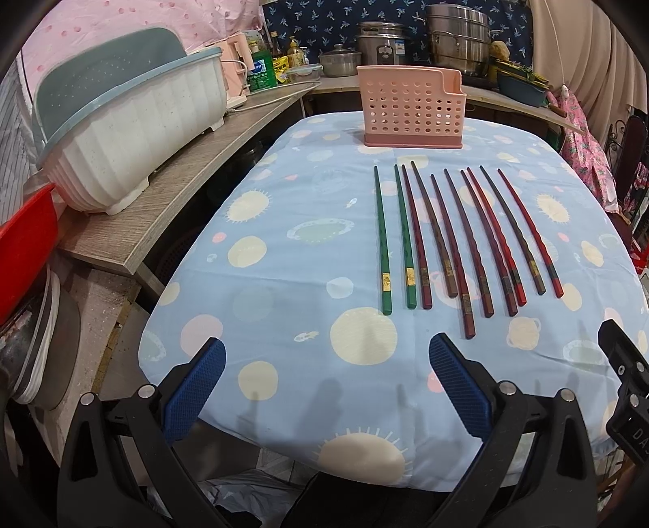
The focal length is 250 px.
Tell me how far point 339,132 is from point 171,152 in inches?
13.07

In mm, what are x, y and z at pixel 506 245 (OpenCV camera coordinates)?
(197, -20, 219)

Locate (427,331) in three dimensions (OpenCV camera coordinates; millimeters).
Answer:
(83, 55, 185)

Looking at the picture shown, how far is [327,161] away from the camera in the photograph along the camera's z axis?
1.265ft

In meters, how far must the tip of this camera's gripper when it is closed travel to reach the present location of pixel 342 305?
0.085

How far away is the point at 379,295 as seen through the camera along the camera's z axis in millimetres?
215

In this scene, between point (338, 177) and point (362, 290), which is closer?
point (362, 290)

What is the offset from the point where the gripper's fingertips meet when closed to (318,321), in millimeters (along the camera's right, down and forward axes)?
(-6, 15, 77)

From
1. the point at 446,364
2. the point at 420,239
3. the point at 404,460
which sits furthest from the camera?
the point at 420,239

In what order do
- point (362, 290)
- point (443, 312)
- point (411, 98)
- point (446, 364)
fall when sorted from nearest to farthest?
point (446, 364)
point (443, 312)
point (362, 290)
point (411, 98)

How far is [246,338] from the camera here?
0.674ft

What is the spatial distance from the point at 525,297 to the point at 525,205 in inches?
6.48

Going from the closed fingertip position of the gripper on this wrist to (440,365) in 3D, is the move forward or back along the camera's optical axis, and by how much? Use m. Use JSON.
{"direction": "back", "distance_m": 0.033}

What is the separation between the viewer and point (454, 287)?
201 mm

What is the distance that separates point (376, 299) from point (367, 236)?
3.05 inches

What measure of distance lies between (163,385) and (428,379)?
0.554 ft

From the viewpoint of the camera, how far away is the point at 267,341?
201 mm

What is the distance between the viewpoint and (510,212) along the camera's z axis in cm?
24.8

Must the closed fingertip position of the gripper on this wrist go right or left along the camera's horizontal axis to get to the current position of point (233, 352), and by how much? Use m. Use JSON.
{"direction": "left", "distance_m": 0.079}

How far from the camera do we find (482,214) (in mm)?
255

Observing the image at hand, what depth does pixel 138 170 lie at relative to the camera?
28.3cm

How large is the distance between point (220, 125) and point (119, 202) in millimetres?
293

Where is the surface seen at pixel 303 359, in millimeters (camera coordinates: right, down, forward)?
(-17, 76, 187)

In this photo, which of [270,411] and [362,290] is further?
[362,290]

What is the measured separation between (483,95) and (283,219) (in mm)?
838

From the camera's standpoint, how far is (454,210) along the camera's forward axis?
0.268 m

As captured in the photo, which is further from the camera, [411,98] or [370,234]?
[411,98]
